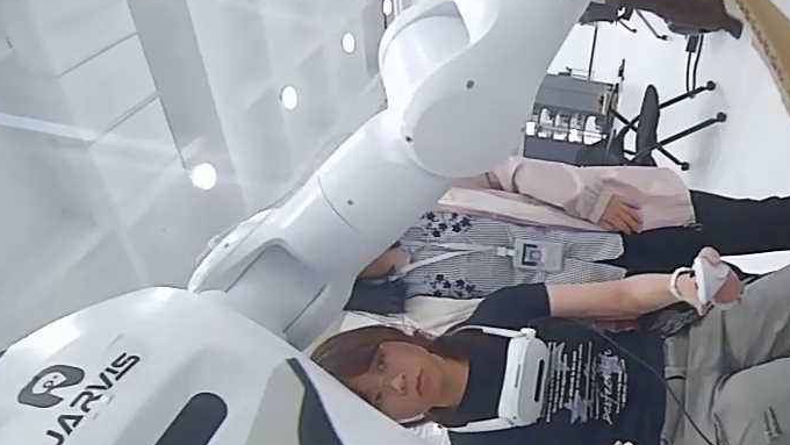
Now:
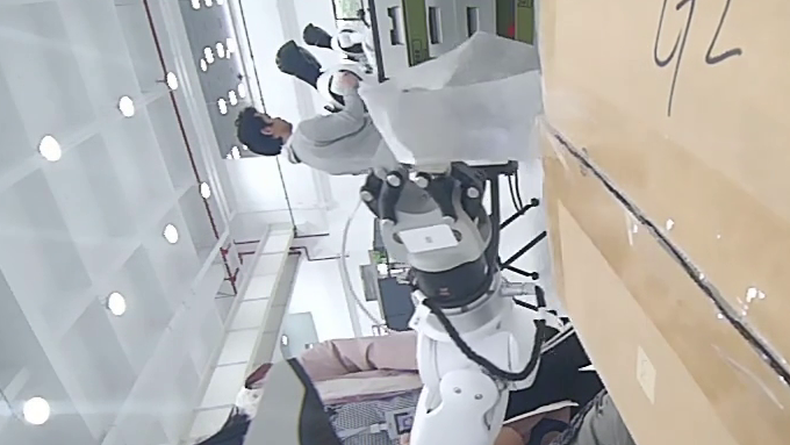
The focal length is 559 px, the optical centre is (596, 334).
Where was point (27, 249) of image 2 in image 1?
[223, 22]
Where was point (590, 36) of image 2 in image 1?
out of view
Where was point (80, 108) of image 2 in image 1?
out of view
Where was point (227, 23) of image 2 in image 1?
out of view
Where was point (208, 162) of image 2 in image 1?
out of view
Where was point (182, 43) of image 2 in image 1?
out of view
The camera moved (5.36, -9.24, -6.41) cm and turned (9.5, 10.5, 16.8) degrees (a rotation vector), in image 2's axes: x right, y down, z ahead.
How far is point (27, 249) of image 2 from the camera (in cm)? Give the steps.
Same point in image 1: (223, 22)
Lens distortion: too large to triangulate
Estimated depth: about 395.2 cm
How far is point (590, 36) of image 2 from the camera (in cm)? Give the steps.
Same point in image 1: out of view, so can't triangulate
Estimated depth: about 20.8 cm
